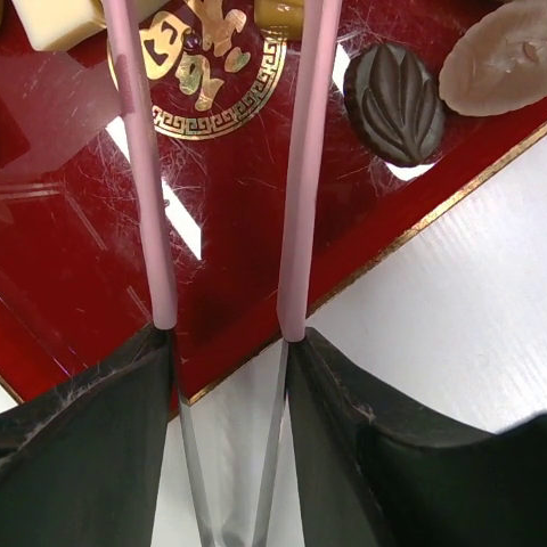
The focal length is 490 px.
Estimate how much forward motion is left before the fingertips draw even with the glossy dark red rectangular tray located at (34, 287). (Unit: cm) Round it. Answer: 3
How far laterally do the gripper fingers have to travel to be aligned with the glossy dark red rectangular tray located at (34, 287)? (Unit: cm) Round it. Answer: 7 left
